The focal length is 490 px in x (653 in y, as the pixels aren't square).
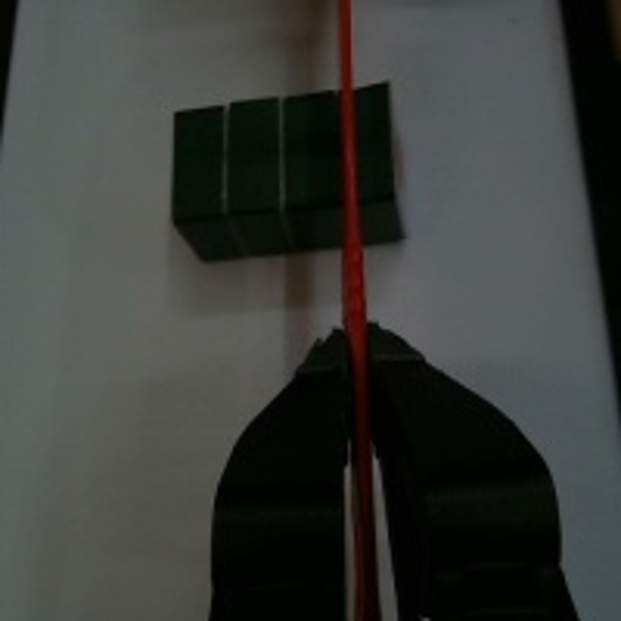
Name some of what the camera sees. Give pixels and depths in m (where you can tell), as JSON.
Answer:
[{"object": "roll", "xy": [259, 178], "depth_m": 0.176}, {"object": "blade", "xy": [349, 187]}]

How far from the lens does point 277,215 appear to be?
176 mm

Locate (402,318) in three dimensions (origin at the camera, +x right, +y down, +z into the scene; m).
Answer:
(0.036, 0.002, 0.192)

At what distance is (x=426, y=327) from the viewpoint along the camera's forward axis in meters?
0.19

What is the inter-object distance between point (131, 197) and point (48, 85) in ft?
0.20

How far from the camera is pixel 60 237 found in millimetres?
213

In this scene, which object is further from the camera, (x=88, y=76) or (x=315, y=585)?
(x=88, y=76)

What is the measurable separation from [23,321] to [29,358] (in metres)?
0.01

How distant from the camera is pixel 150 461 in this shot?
19.3 centimetres

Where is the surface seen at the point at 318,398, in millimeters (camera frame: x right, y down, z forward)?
(2, 13, 97)

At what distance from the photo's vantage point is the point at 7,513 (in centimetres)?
19.6

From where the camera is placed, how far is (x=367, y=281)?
0.20m

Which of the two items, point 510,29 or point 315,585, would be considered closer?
point 315,585

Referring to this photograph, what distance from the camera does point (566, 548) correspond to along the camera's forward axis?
17.2 cm

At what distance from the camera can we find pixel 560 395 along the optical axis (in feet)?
0.59

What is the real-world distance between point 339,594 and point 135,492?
142mm

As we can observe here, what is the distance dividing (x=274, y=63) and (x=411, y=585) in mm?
175

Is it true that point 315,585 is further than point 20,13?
No
